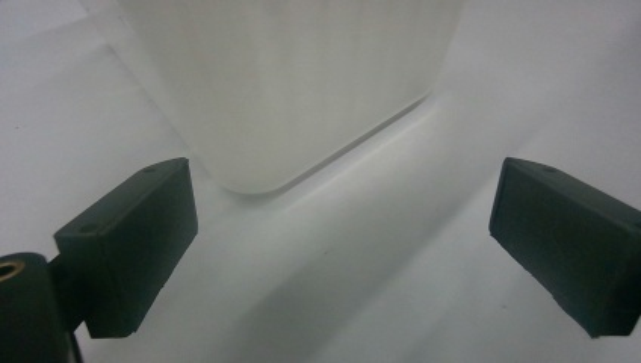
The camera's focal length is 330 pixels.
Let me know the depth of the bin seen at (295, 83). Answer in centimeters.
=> Maybe 10.4 centimeters.
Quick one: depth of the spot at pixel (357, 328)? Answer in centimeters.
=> The camera is 10.4 centimeters from the spot at pixel (357, 328).
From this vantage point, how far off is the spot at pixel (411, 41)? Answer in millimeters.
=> Maybe 129 millimeters.
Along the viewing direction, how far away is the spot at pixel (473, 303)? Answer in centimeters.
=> The camera is 10.8 centimeters from the spot at pixel (473, 303).
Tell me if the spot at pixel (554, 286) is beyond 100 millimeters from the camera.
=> No.
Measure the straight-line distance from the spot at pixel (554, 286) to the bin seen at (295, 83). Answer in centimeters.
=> ~8.4 centimeters
